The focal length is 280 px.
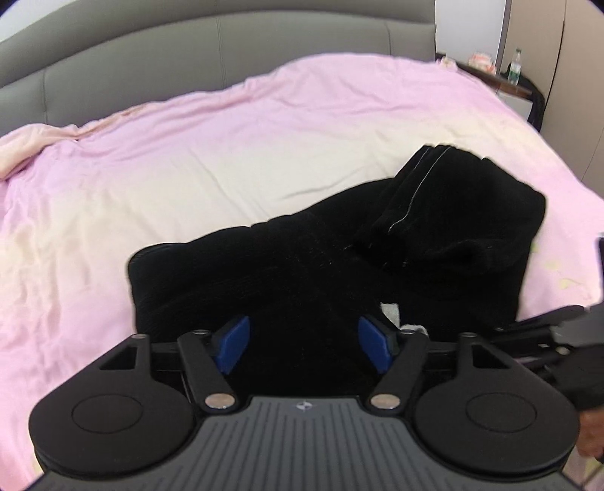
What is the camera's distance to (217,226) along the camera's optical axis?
1.006 ft

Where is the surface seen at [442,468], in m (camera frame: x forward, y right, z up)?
(0.037, 0.027, -0.043)

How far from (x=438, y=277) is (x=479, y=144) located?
392 millimetres

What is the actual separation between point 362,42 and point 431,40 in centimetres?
38.0

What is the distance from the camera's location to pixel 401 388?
6.4 centimetres

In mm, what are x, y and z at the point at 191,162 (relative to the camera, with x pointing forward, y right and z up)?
(398, -178, 135)

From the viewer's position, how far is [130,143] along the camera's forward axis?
0.47 meters

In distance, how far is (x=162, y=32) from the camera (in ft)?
2.15

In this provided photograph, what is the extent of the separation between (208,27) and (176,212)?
0.81 m

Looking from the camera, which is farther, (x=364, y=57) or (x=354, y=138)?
(x=364, y=57)

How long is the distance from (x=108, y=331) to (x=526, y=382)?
295mm

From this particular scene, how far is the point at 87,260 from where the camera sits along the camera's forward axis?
0.26 meters

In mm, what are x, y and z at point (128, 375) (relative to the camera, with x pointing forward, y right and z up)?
(61, -50, -36)

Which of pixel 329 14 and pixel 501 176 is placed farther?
pixel 329 14

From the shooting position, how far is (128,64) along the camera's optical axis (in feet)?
2.23

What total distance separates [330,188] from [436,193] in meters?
0.14

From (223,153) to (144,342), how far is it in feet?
1.28

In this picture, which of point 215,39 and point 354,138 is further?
point 215,39

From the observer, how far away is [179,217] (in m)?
0.31

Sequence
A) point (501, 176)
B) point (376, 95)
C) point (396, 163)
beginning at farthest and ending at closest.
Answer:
1. point (376, 95)
2. point (396, 163)
3. point (501, 176)

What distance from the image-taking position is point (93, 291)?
23.3cm

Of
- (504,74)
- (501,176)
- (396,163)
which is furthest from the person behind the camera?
(504,74)

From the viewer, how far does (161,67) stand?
72.8 cm
